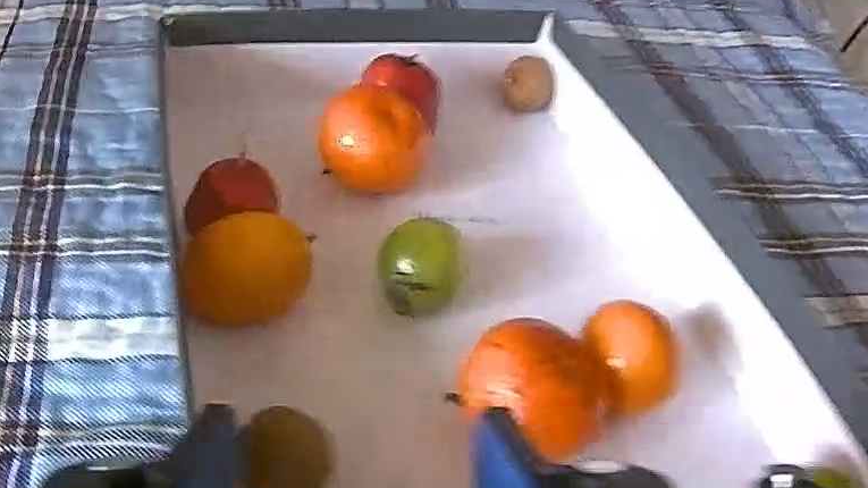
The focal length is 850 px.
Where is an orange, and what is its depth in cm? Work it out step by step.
Location: (374, 139)
Opposite edges: (320, 129), (426, 150)
Size in the image = √((426 − 320)² + (150 − 129)²) = 108 px
Physical size ≈ 3.7 cm
Depth = focal length × physical size / size in the image = 850 × 3.7 / 108 = 29.1 cm
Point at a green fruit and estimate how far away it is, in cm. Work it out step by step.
Location: (419, 257)
Opposite edges: (419, 218), (419, 316)
Size in the image = 316 − 218 = 98 px
Physical size ≈ 2.9 cm
Depth = focal length × physical size / size in the image = 850 × 2.9 / 98 = 25.2 cm
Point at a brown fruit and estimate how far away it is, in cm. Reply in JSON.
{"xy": [287, 446], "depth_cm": 19.9}
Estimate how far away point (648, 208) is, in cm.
29.8
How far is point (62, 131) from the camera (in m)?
0.326
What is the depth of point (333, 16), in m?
0.340
